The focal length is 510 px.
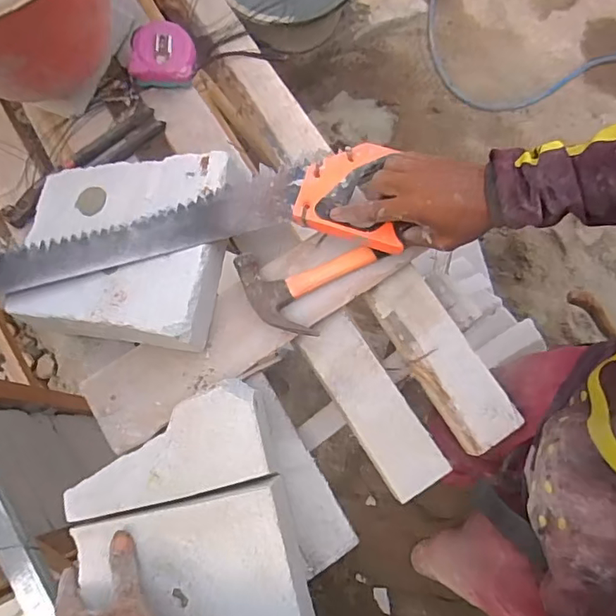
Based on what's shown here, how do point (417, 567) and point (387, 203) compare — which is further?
point (417, 567)

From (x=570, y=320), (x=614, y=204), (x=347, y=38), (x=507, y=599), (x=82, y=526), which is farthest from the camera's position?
(x=347, y=38)

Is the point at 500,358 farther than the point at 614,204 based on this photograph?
Yes

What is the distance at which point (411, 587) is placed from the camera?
132.4 centimetres

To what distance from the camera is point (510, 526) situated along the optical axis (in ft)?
1.723

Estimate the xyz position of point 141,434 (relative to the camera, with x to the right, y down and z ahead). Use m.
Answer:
(-0.182, 0.138, 0.564)

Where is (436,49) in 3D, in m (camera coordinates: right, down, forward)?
(0.585, -1.175, 2.323)

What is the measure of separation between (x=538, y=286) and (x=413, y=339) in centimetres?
142.1

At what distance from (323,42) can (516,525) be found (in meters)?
2.104

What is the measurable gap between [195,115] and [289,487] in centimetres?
47.8

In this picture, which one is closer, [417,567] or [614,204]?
[614,204]

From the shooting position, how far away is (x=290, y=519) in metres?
0.554

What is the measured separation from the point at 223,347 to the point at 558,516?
36.8 centimetres

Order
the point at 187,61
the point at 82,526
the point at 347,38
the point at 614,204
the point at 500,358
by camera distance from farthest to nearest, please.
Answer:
the point at 347,38
the point at 500,358
the point at 187,61
the point at 82,526
the point at 614,204

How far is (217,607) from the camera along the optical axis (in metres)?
0.475

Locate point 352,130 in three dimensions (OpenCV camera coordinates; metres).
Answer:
(0.202, -0.800, 2.310)

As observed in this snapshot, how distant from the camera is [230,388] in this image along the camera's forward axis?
1.696 ft

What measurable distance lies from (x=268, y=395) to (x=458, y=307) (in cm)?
26.7

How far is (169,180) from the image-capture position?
0.563 meters

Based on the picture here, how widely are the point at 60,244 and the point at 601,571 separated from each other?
544 millimetres

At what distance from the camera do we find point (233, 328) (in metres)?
0.596

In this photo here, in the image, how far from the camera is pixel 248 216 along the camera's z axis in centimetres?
54.3

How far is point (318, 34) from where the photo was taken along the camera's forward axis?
2.082 metres
